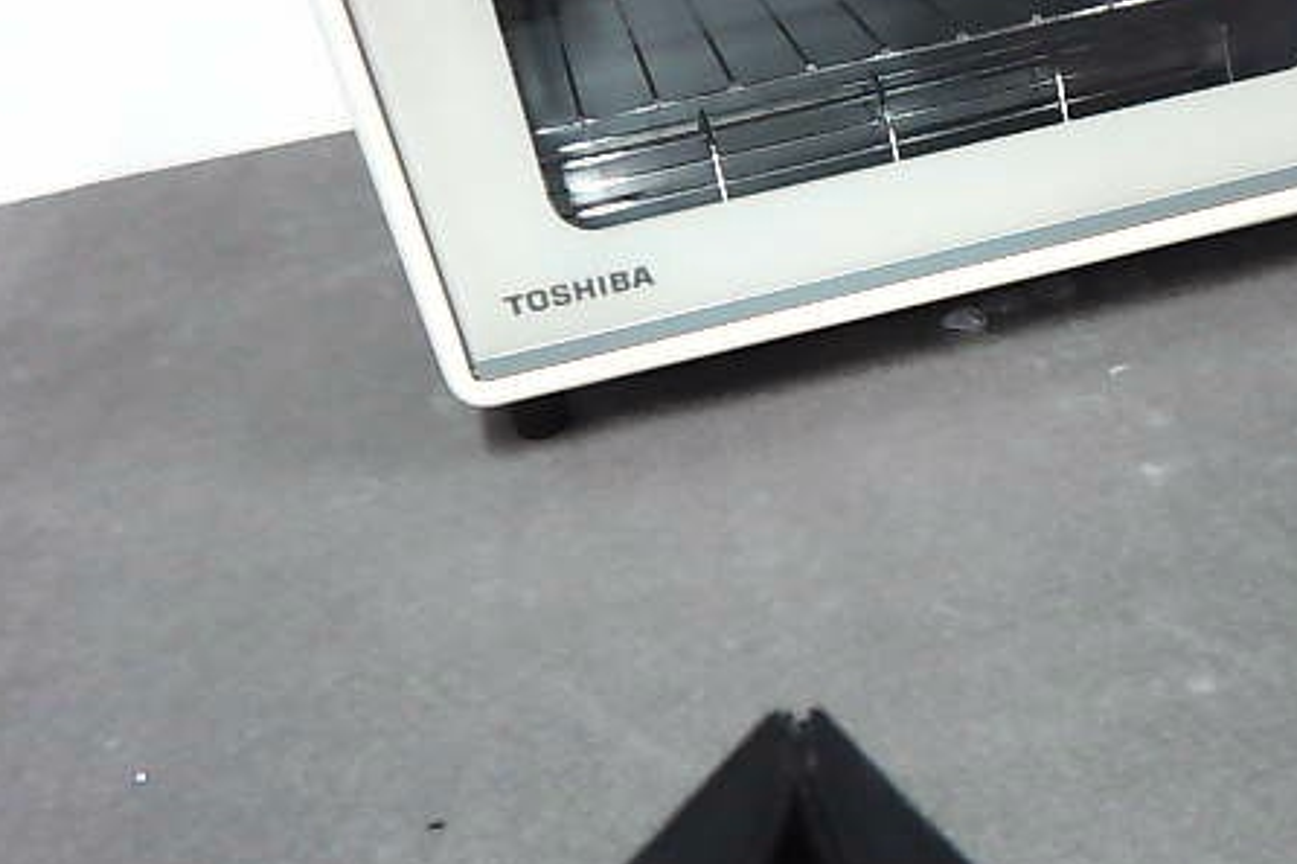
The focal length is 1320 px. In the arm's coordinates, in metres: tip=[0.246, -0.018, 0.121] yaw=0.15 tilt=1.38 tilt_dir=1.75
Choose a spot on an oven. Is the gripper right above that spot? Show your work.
Oven: at (731, 129)
Going straight down, the gripper lands: below the image
Error right in the image ~ -0.019 m
Error up in the image ~ 0.259 m
Image right, in the arm's axes = (cos(yaw), sin(yaw)) = (cos(0.15), sin(0.15)) = (0.989, 0.149)
Image up, in the arm's axes = (-sin(yaw), cos(yaw)) = (-0.149, 0.989)
Move = error right * image right + error up * image up = -0.019 * (0.989, 0.149) + 0.259 * (-0.149, 0.989) = (-0.057, 0.253) m
Target = tip + move = (0.246, -0.018) + (-0.057, 0.253) = (0.189, 0.235) m
Length of the move = sqrt((-0.057)**2 + 0.253**2) = 0.259 m
Lined up (within 0.02 m)? 0.259 >= 0.02, so no
